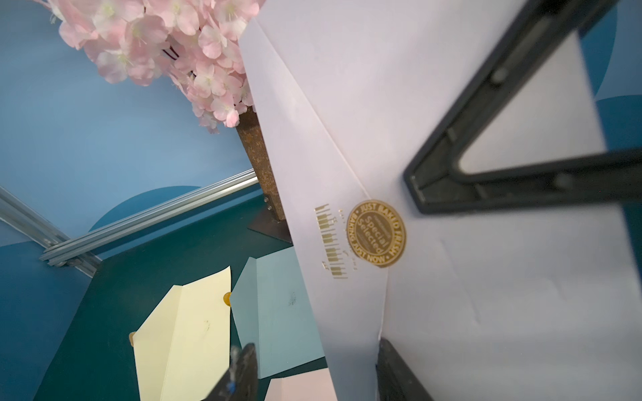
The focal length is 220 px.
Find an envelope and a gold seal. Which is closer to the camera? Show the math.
Envelope: pixel (181, 339), depth ≈ 39.2 cm
Gold seal: pixel (375, 230), depth ≈ 8.4 cm
Comparison: 8.4 < 39.2
Closer to the camera: gold seal
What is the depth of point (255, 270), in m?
0.450
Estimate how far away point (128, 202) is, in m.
0.542
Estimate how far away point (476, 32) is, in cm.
5.8
